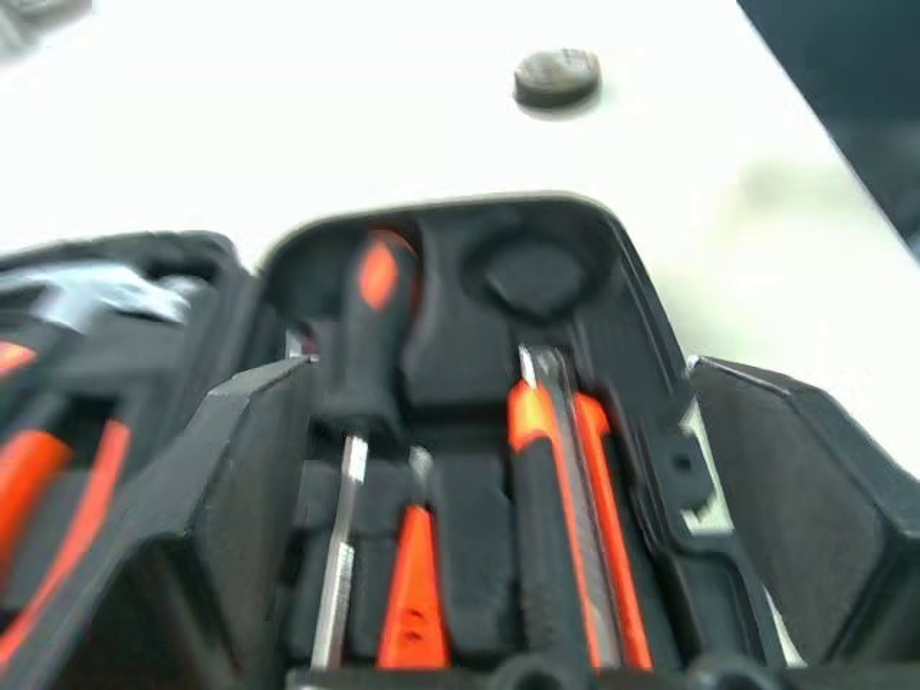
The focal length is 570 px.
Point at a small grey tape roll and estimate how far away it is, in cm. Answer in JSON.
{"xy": [557, 75], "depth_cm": 32.9}
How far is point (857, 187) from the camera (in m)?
0.250
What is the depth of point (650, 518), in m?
0.143
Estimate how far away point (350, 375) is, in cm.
18.3
